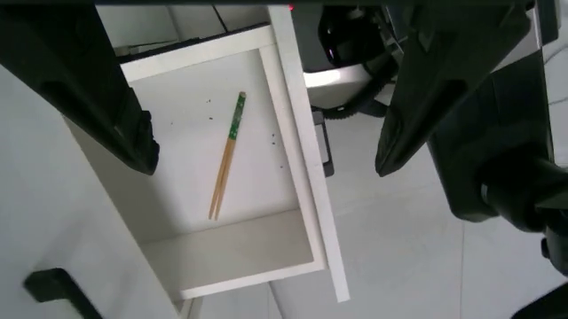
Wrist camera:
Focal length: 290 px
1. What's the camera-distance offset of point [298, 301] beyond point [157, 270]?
64.9 cm.
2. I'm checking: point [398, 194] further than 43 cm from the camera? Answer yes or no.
Yes.
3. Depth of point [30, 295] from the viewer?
19.1 cm.
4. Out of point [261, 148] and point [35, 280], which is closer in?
Point [35, 280].
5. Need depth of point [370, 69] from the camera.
57.3 cm.
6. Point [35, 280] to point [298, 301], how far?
103.9 cm.
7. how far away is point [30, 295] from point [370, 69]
57.6 cm.
